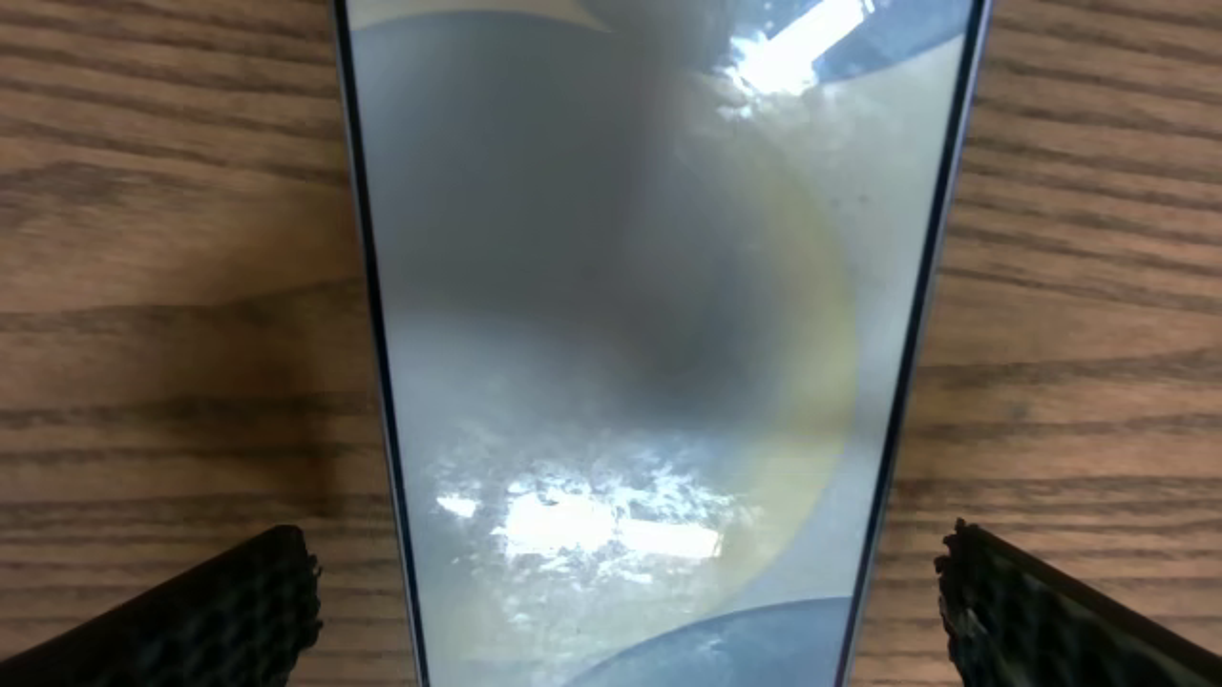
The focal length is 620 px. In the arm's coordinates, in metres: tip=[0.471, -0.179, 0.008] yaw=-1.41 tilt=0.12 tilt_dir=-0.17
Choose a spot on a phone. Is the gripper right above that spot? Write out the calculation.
Phone: at (655, 170)
Where the gripper would land: (606, 563)
Gap right in the image ≈ 0.005 m
Gap up in the image ≈ 0.058 m
Image right, in the arm's axes = (cos(yaw), sin(yaw)) = (cos(-1.41), sin(-1.41)) = (0.160, -0.987)
Image up, in the arm's axes = (-sin(yaw), cos(yaw)) = (0.987, 0.160)
Move = gap right × image right + gap up × image up = 0.005 × (0.160, -0.987) + 0.058 × (0.987, 0.160) = (0.058, 0.004) m
New position = tip + move = (0.471, -0.179) + (0.058, 0.004) = (0.529, -0.175) m
Distance to move = √(0.058² + 0.004²) = 0.058 m
Lined up (within 0.02 m)? 0.058 ≥ 0.02, so no
